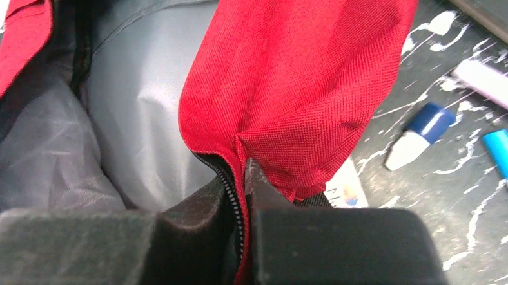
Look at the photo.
Q: Suppose a robot must pull the blue marker at pixel (x=499, y=143), not push it, so it ends up further off-centre in the image. Which side of the blue marker at pixel (x=499, y=143) should the gripper hold, right or left?
a. right b. left
A: a
Q: If you cut the photo in half but wanted to keep the blue marker at pixel (x=499, y=143), which half would you throw away, right or left?
a. left b. right
A: a
